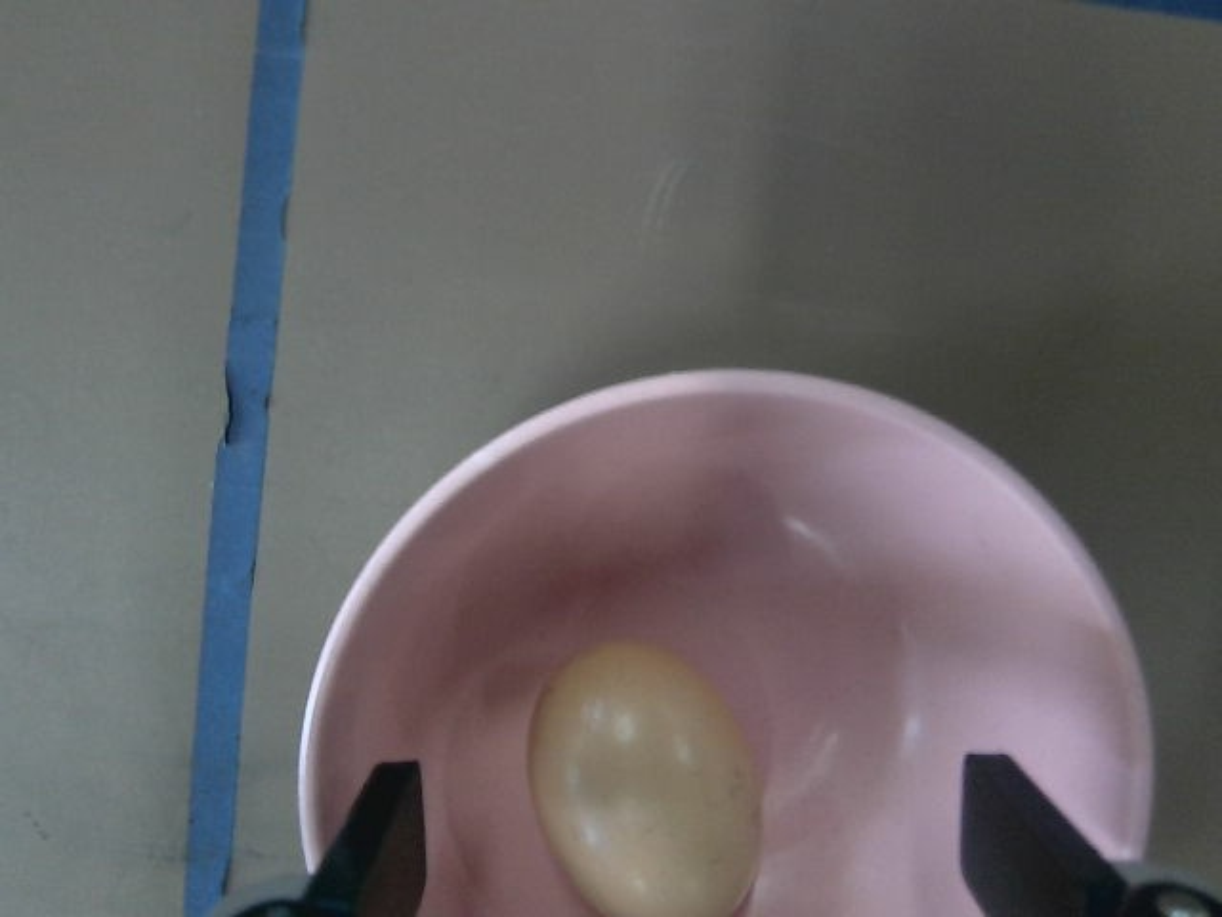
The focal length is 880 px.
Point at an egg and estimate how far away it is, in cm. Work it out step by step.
Location: (642, 768)
Opposite edges: (529, 779), (758, 779)
Apparent size = 758 - 529 = 229 px
Physical size ≈ 4.5 cm
Depth = focal length * physical size / apparent size = 880 * 4.5 / 229 = 17.3 cm
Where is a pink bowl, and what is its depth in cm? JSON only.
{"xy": [892, 612], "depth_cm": 18.2}
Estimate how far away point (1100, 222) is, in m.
0.19
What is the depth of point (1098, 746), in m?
0.15
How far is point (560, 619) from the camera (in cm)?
18.7
